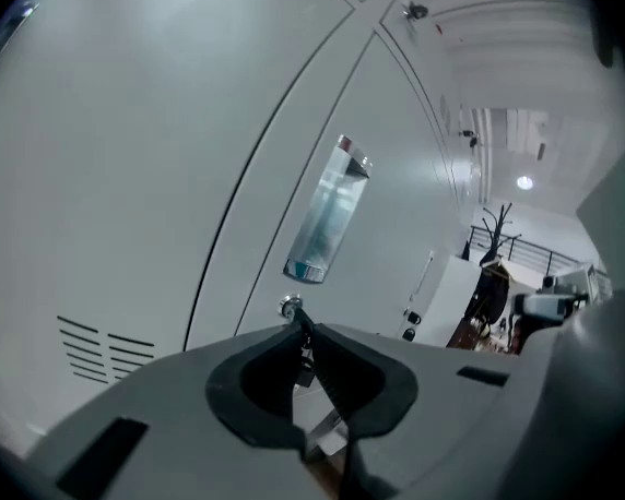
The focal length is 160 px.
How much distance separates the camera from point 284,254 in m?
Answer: I'd estimate 0.101 m.
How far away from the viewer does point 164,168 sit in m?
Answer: 0.051 m from the camera.
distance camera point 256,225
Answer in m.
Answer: I'd say 0.085 m.
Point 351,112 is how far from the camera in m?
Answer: Somewhere near 0.096 m.
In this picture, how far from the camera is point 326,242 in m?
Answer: Its depth is about 0.118 m.
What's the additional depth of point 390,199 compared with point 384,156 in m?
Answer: Roughly 0.023 m farther from the camera.
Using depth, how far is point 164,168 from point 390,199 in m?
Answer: That's roughly 0.175 m.
